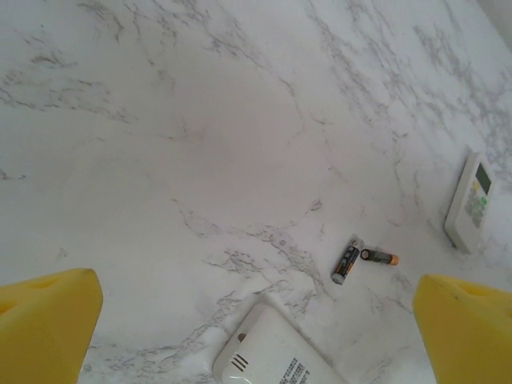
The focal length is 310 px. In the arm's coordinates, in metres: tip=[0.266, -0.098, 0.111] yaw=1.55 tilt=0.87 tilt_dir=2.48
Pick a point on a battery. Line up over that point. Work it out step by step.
Battery: at (349, 256)
Spot straight below the gripper: (156, 262)
Offset right in the image ≈ 0.154 m
Offset up in the image ≈ -0.001 m
Image right, in the arm's axes = (cos(yaw), sin(yaw)) = (cos(1.55), sin(1.55)) = (0.021, 1.000)
Image up, in the arm's axes = (-sin(yaw), cos(yaw)) = (-1.000, 0.021)
Move = offset right × image right + offset up × image up = 0.154 × (0.021, 1.000) + (-0.001) × (-1.000, 0.021) = (0.004, 0.154) m
New position = tip + move = (0.266, -0.098) + (0.004, 0.154) = (0.270, 0.056) m
Length of the move = √(0.004² + 0.154²) = 0.154 m
Lined up to begin with (within 0.02 m)? 0.154 ≥ 0.02, so no
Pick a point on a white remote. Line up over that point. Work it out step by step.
White remote: at (470, 204)
Spot straight below the gripper: (156, 262)
Offset right in the image ≈ 0.358 m
Offset up in the image ≈ 0.053 m
Image right, in the arm's axes = (cos(yaw), sin(yaw)) = (cos(1.55), sin(1.55)) = (0.021, 1.000)
Image up, in the arm's axes = (-sin(yaw), cos(yaw)) = (-1.000, 0.021)
Move = offset right × image right + offset up × image up = 0.358 × (0.021, 1.000) + 0.053 × (-1.000, 0.021) = (-0.045, 0.359) m
New position = tip + move = (0.266, -0.098) + (-0.045, 0.359) = (0.221, 0.261) m
Length of the move = √((-0.045)² + 0.359²) = 0.362 m
Lined up to begin with (within 0.02 m)? 0.362 ≥ 0.02, so no
